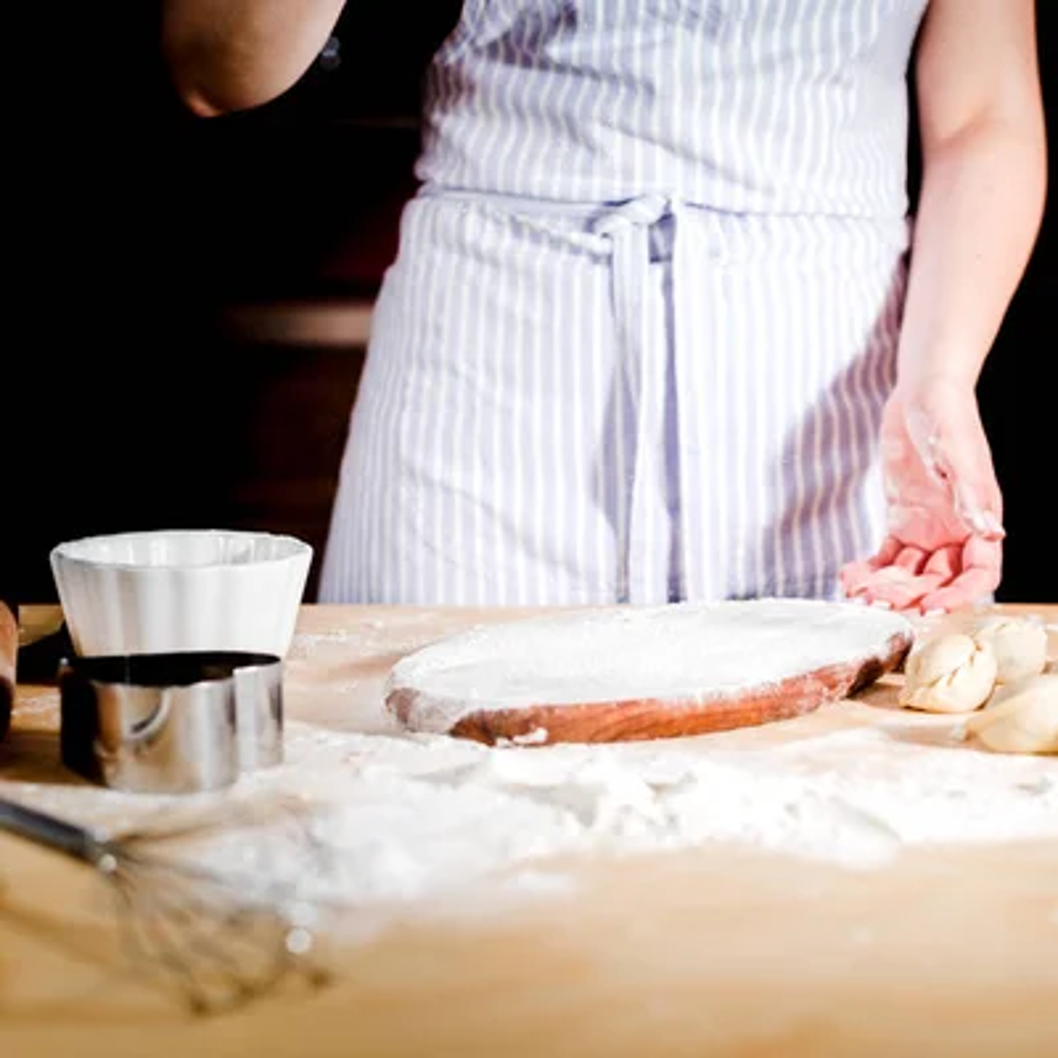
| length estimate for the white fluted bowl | 4.3 inches |
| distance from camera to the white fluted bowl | 43.3 inches |
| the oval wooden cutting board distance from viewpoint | 44.3 inches |
